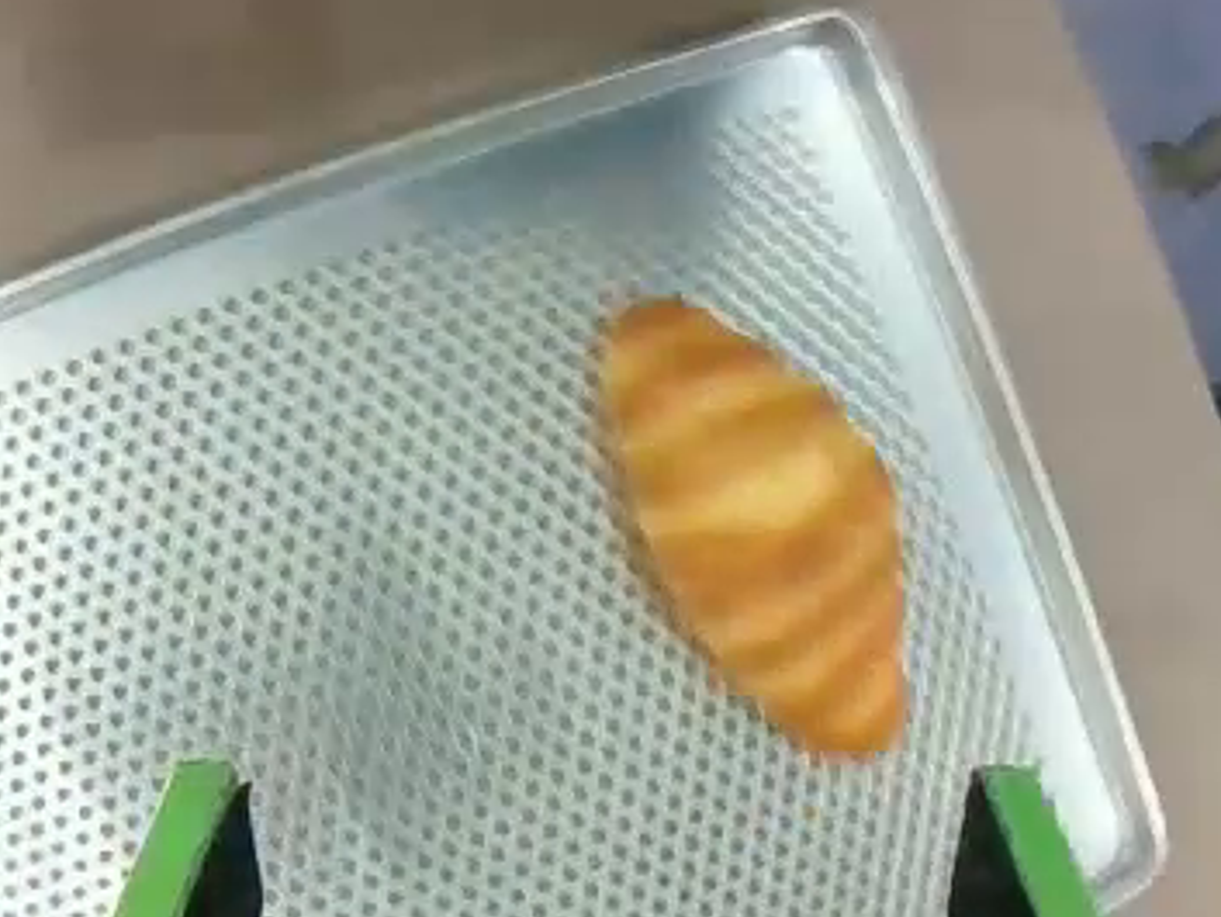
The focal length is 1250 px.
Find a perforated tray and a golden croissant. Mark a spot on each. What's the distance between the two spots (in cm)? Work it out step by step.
Perforated tray: at (247, 486), depth ≈ 34.3 cm
Golden croissant: at (762, 506), depth ≈ 31.8 cm
Gap in the image plane ≈ 14.1 cm
Depth gap = 34.3 − 31.8 = 2.5 cm
Distance = √(gap in the image plane² + depth gap²) = √(14.1² + 2.5²) = 14.3 cm
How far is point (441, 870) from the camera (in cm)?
34.3
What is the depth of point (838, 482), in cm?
32.4
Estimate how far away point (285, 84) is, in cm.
35.3
